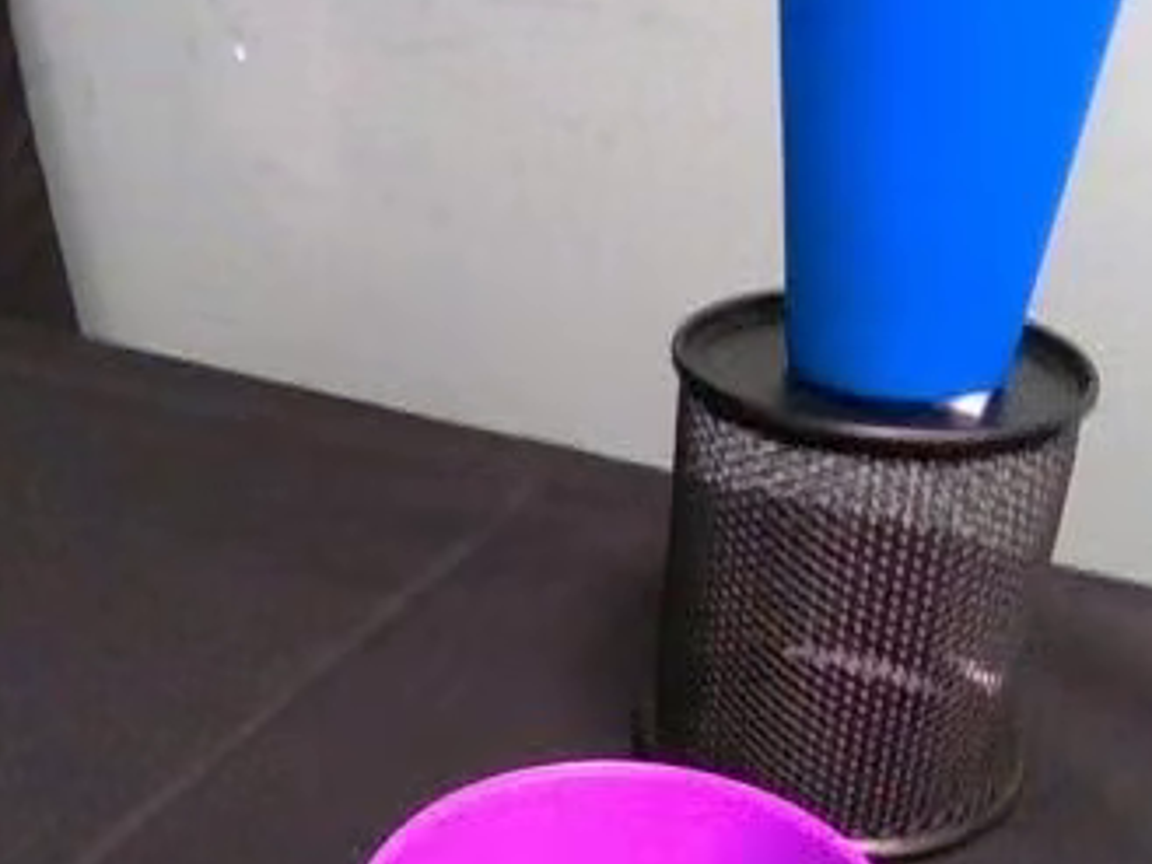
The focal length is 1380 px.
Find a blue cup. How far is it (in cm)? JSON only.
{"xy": [943, 43], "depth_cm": 22.7}
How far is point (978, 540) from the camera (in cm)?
25.5
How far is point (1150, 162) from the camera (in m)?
0.586
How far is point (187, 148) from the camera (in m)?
0.865
